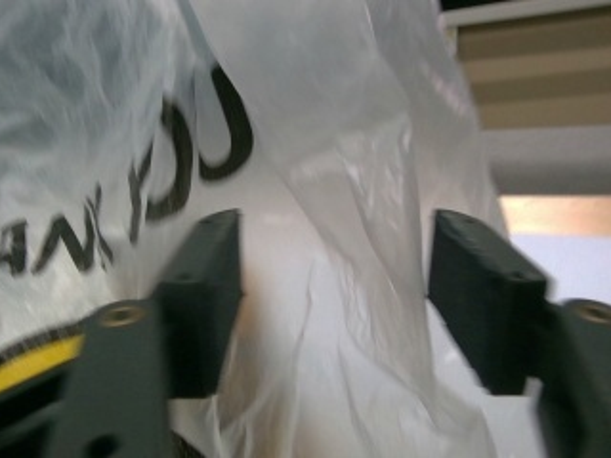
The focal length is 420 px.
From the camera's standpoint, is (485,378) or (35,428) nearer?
(35,428)

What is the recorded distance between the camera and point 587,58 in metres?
1.20

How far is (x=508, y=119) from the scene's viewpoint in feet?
4.51

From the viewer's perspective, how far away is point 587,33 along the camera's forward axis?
3.837 feet

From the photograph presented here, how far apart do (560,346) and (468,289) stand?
0.02 meters

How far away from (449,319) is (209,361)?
0.193 ft

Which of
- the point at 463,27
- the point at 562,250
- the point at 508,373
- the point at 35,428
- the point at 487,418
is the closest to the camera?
the point at 35,428

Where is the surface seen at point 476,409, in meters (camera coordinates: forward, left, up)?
(0.228, -0.095, -0.100)

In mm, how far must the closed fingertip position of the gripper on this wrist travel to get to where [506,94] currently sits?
1454

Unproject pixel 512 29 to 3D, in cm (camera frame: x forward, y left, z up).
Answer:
(123.1, -62.5, 60.2)

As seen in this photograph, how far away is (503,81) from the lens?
4.329ft

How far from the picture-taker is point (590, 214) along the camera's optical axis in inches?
15.10

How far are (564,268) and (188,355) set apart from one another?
314mm

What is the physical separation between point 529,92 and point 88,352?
1.52 m

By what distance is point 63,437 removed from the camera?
4.7 centimetres

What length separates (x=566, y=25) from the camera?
1177mm

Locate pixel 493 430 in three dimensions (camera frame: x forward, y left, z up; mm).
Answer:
(218, -100, -107)

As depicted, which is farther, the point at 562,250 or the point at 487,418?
the point at 562,250

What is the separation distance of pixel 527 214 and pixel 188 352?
0.41m

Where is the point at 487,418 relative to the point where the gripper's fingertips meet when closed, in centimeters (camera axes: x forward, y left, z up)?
(11.1, -8.8, -9.7)

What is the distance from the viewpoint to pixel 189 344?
0.256ft

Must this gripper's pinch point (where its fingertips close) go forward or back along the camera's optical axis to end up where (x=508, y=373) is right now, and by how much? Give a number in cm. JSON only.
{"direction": "back", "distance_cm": 3.2}

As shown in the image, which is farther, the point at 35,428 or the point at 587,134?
the point at 587,134

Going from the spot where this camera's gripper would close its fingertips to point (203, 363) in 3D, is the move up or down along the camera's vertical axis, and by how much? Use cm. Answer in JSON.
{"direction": "down", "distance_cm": 1.9}

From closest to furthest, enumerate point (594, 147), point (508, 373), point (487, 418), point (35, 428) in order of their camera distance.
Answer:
point (35, 428)
point (508, 373)
point (487, 418)
point (594, 147)

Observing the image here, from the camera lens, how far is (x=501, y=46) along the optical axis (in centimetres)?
126.8
